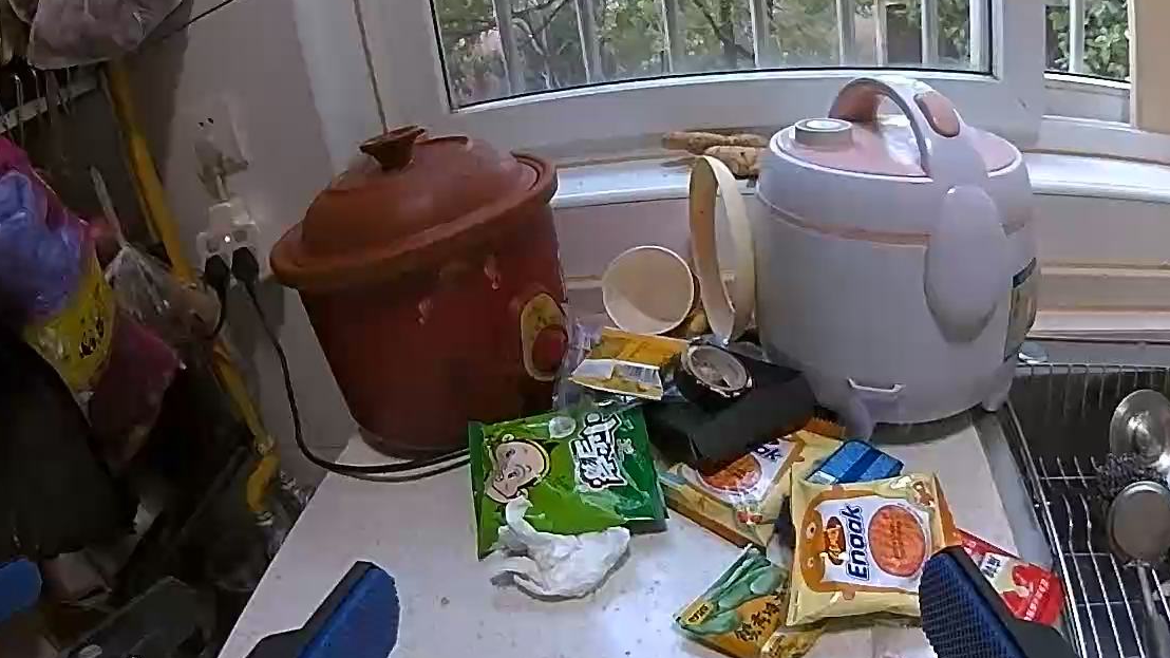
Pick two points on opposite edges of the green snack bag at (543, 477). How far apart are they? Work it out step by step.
True span ≈ 12.4 cm
Edges: (474, 490), (651, 457)
Apparent span = √((651 − 474)² + (490 − 457)²) = 180 px
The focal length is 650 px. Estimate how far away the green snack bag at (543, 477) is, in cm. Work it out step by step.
Depth = focal length × true span ÷ apparent span = 650 × 12.4 ÷ 180 = 44.8 cm
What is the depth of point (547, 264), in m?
0.48
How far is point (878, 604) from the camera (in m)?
0.31
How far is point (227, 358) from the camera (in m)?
0.71
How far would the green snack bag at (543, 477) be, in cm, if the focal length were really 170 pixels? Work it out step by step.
Depth = focal length × true span ÷ apparent span = 170 × 12.4 ÷ 180 = 11.7 cm
